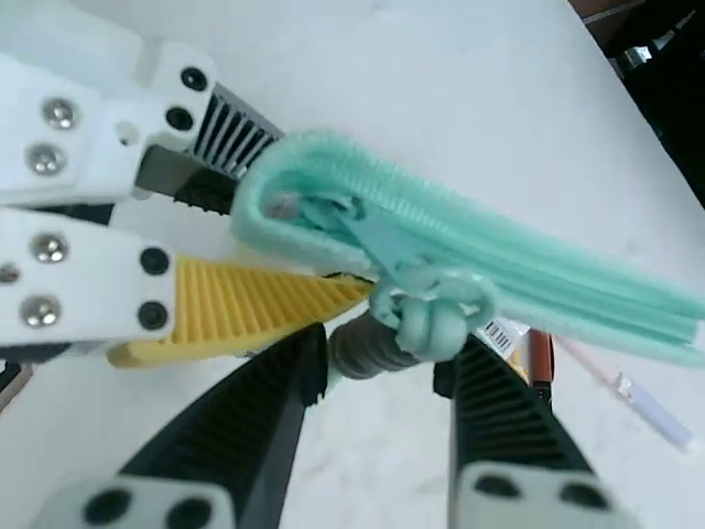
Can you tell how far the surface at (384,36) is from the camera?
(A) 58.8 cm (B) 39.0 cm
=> (B)
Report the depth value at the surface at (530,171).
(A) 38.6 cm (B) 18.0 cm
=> (A)
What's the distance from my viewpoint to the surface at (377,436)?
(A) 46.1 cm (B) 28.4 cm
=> (B)
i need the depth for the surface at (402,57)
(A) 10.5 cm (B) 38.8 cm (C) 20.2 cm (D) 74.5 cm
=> (B)
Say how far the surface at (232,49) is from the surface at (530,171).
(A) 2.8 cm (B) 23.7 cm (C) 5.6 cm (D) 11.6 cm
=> (B)
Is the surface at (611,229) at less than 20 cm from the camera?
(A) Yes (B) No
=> (B)
